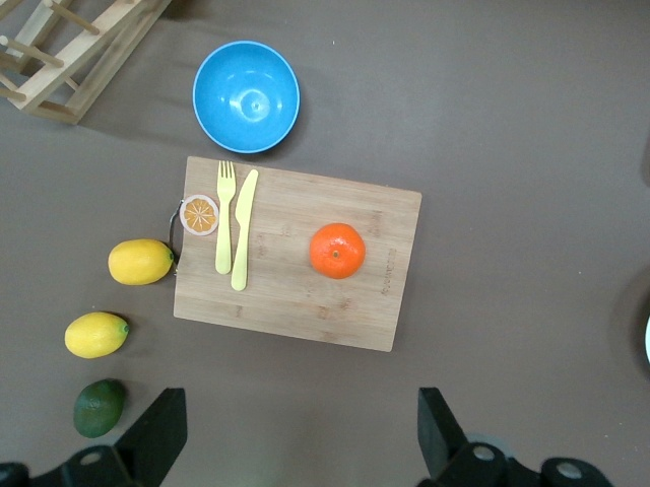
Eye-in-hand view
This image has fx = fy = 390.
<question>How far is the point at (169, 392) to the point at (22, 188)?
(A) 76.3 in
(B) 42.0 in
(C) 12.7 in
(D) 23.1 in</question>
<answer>D</answer>
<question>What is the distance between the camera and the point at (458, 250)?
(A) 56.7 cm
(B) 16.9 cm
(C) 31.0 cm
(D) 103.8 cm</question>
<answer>A</answer>
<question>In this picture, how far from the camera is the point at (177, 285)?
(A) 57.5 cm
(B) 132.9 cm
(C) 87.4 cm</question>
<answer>A</answer>
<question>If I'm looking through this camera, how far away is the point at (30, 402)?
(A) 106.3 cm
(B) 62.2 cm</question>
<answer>B</answer>
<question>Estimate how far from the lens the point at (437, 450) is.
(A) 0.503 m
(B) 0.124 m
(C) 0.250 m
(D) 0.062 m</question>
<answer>B</answer>
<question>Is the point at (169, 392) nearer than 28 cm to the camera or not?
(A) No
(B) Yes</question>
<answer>B</answer>
